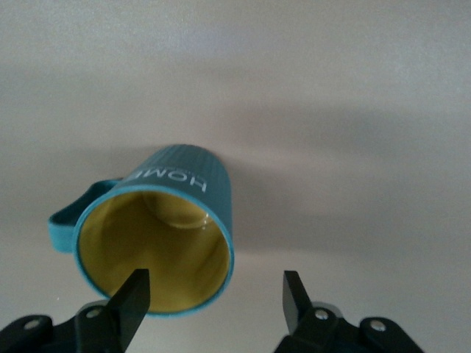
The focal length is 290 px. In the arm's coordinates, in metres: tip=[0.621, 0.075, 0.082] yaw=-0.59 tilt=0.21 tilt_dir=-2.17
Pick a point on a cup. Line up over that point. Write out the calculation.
Cup: at (160, 220)
Going straight down, the gripper lands at: (218, 281)
Gap right in the picture ≈ -0.055 m
Gap up in the picture ≈ -0.004 m
Picture right, in the arm's axes = (cos(yaw), sin(yaw)) = (cos(-0.59), sin(-0.59)) = (0.831, -0.556)
Picture up, in the arm's axes = (-sin(yaw), cos(yaw)) = (0.556, 0.831)
Move = gap right · picture right + gap up · picture up = -0.055 · (0.831, -0.556) + (-0.004) · (0.556, 0.831) = (-0.048, 0.027) m
New position = tip + move = (0.621, 0.075) + (-0.048, 0.027) = (0.573, 0.102) m
Length of the move = √((-0.048)² + 0.027²) = 0.055 m
Lined up already (within 0.02 m)? 0.055 ≥ 0.02, so no
